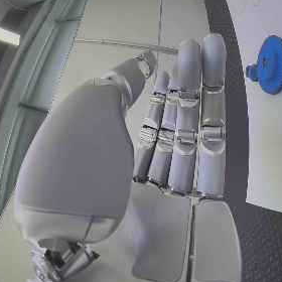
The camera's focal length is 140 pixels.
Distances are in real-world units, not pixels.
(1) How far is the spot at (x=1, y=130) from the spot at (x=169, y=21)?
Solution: 2.038 metres
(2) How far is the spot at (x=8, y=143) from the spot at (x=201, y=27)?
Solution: 2.366 metres
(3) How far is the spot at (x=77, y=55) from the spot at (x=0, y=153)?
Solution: 1.288 metres
